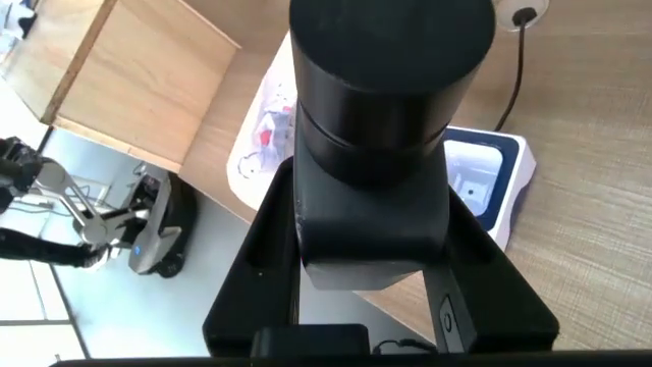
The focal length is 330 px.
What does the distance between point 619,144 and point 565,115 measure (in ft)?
0.176

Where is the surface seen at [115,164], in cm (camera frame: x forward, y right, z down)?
(262.7, -165.5, -14.6)

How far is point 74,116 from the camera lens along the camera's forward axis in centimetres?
60.2

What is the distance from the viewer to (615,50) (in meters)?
0.332

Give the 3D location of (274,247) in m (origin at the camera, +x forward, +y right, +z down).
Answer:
(0.089, -0.013, 0.017)

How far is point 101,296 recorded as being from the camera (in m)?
2.233

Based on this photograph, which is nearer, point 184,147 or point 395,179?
point 395,179

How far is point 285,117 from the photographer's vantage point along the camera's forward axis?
0.525 metres

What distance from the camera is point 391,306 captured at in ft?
1.254

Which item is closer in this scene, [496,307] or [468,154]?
[496,307]

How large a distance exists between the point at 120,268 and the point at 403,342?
6.484ft

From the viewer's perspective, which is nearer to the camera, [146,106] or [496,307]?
[496,307]

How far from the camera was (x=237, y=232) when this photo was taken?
1.581m

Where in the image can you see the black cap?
(392, 102)

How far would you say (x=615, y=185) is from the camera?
30.2 cm

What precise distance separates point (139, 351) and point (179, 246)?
2.070 ft

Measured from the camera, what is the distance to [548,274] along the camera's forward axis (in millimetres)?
309

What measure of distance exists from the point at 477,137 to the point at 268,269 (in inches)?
11.50
